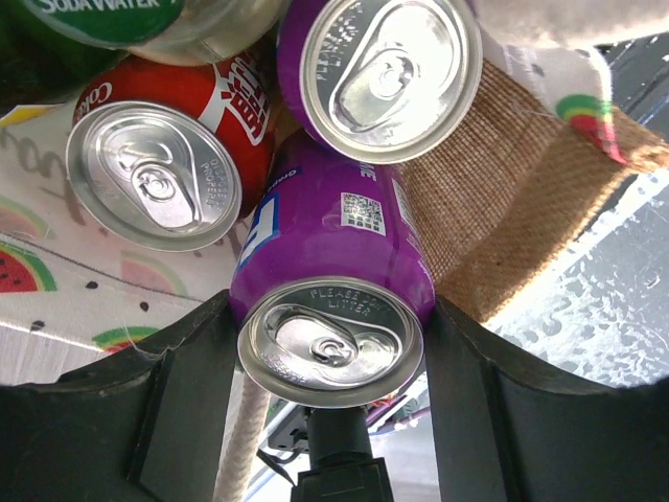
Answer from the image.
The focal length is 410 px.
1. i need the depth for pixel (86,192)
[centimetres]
~13.0 cm
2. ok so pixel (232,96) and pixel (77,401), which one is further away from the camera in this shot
pixel (232,96)
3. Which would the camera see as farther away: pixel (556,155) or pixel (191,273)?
pixel (191,273)
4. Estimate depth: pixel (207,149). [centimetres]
~12.6 cm
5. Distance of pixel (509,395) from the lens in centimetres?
~7.0 cm
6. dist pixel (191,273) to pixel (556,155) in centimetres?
~13.6 cm
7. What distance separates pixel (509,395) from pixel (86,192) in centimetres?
~13.3 cm
